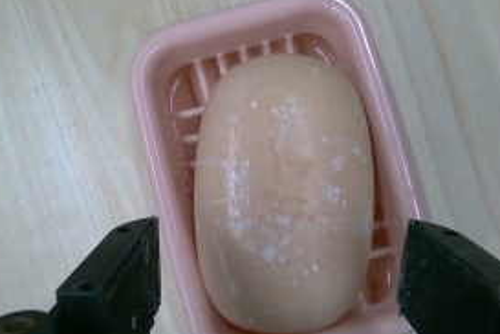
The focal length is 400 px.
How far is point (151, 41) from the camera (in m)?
0.135
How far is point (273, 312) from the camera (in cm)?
12.3
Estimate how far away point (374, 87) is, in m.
0.133
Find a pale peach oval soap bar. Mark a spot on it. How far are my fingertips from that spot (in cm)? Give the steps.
Where the fingertips would meet: pixel (272, 237), depth ≈ 11.2 cm
Pale peach oval soap bar: pixel (281, 191), depth ≈ 12.0 cm
Forward = object depth - fingertip depth = 12.0 - 11.2 = 0.8 cm
Right of the fingertips ≈ 0.3 cm
Down from the fingertips ≈ -1.3 cm
Distance = sqrt(forward^2 + right^2 + down^2) = sqrt(0.8^2 + 0.3^2 + (-1.3)^2) = 1.6 cm
